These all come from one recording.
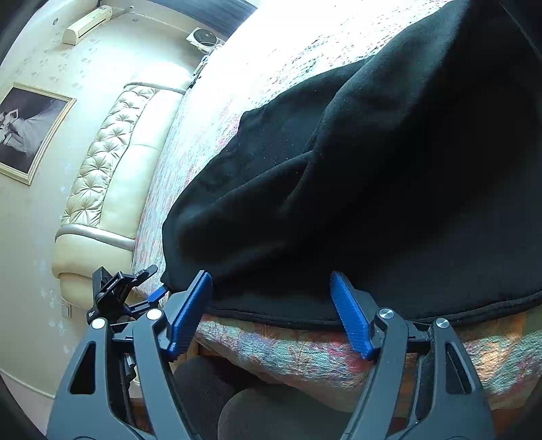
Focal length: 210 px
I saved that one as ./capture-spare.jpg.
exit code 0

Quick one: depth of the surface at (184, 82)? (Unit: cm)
145.9 centimeters
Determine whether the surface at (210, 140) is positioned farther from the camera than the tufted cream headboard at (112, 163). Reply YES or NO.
NO
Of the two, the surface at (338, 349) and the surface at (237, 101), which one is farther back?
the surface at (237, 101)
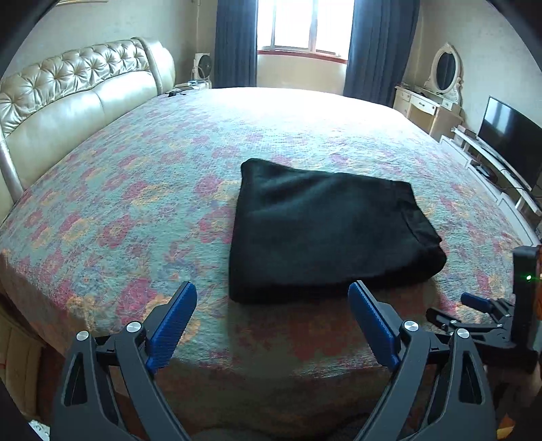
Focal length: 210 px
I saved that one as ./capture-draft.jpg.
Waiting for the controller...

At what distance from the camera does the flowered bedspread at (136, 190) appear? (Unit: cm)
37.8 centimeters
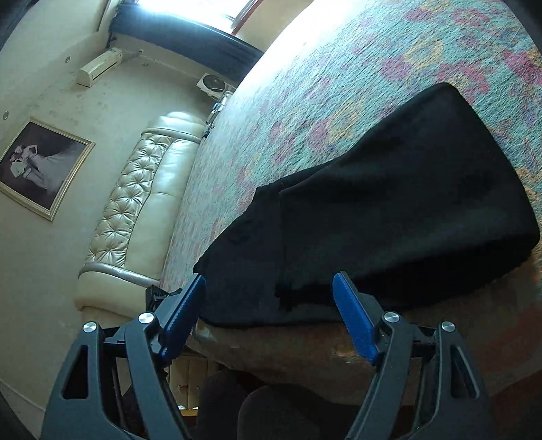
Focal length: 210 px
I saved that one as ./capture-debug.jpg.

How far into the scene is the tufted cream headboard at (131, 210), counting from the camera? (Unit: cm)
133.5 centimeters
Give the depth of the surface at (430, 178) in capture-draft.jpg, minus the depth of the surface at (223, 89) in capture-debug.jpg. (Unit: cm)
-201.1 centimeters
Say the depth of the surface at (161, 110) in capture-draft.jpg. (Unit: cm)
90.9 centimeters
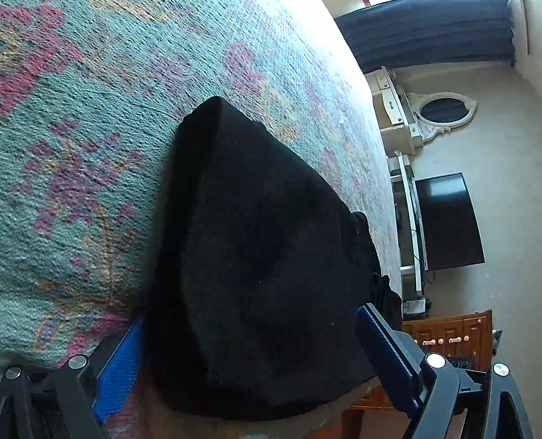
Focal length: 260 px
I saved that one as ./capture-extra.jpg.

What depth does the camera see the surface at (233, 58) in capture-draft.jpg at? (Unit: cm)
223.9 centimeters
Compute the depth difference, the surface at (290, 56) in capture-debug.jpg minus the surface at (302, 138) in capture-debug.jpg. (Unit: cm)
28.5 centimeters
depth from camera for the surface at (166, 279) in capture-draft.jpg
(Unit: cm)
24.0 centimeters
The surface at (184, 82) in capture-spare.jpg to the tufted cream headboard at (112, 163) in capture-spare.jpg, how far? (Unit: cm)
97.8 centimeters
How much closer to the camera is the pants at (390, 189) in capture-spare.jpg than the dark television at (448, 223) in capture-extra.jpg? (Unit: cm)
170.8 centimeters
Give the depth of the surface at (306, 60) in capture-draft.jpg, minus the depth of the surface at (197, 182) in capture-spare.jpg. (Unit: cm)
202.1 centimeters
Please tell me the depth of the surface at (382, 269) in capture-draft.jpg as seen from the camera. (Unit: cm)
21.5 centimeters
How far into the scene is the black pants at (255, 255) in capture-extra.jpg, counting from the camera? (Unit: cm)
13.7 centimeters
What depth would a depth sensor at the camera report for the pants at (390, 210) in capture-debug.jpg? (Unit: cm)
15.9 centimeters
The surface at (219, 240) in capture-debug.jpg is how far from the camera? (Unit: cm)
49.1 centimeters
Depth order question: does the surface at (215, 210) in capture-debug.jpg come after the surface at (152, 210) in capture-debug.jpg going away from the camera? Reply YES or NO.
NO
